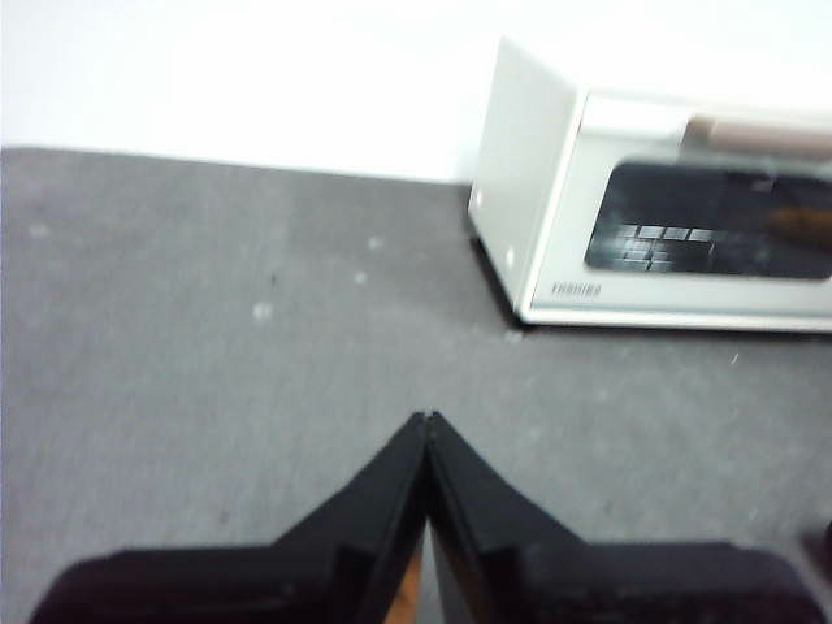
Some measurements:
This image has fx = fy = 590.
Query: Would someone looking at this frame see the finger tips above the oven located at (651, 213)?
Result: No.
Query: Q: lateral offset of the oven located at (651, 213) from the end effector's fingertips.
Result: It comes to 0.164 m to the right.
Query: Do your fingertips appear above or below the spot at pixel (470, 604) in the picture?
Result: In the picture, the fingertips are above the spot at pixel (470, 604).
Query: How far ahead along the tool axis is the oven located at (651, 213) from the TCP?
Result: Approximately 0.326 m.
